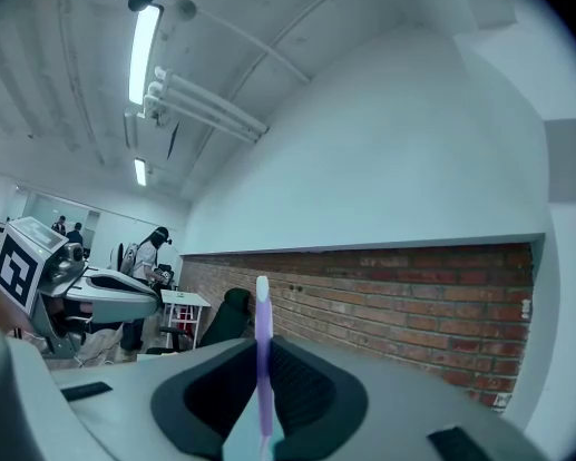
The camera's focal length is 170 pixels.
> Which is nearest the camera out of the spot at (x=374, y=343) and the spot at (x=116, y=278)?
the spot at (x=116, y=278)
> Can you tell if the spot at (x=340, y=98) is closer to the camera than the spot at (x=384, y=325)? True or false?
false
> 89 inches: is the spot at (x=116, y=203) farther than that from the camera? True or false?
true
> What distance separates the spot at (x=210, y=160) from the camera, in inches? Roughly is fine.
roughly 107 inches
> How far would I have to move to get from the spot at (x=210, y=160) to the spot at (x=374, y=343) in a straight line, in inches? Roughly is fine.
roughly 128 inches
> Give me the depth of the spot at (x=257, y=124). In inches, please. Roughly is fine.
roughly 63 inches
